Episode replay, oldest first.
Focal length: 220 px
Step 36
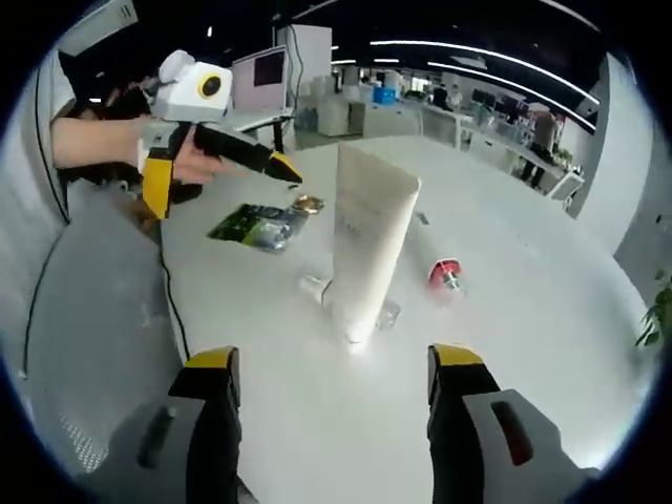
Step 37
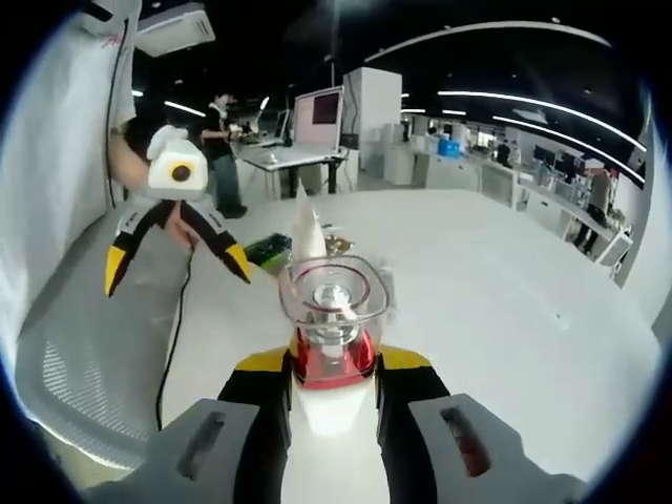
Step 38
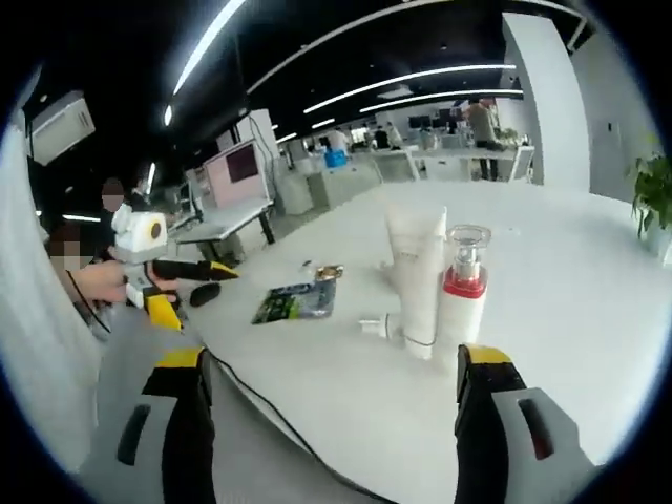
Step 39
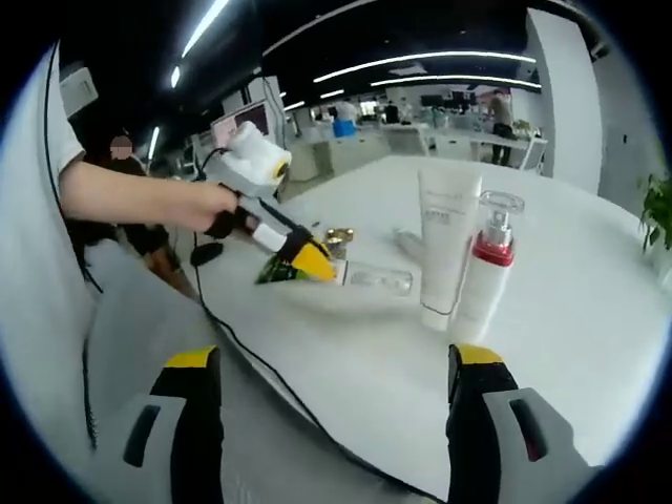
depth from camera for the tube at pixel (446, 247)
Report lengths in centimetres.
17.9 cm
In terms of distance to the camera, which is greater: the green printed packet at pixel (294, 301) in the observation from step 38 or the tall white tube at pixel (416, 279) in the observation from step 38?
The green printed packet
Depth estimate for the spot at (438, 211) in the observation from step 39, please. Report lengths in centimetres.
17.3 cm
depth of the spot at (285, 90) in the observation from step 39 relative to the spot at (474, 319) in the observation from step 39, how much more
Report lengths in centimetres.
394.7 cm
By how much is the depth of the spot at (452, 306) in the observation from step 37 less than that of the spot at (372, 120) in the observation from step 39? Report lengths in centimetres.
419.3 cm
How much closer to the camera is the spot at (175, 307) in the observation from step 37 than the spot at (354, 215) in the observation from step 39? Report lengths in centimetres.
27.3 cm
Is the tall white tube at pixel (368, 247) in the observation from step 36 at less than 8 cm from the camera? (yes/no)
No
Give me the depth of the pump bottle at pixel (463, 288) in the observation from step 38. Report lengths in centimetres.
15.6 cm
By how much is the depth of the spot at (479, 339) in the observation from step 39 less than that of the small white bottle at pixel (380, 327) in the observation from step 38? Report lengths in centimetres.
8.6 cm
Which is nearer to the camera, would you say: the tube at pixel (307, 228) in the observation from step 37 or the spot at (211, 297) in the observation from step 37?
The tube at pixel (307, 228) in the observation from step 37
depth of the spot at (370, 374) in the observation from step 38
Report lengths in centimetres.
24.3 cm
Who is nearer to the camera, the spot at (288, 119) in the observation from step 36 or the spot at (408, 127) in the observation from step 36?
The spot at (288, 119) in the observation from step 36
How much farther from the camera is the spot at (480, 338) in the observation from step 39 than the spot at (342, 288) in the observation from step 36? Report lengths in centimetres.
3.8 cm
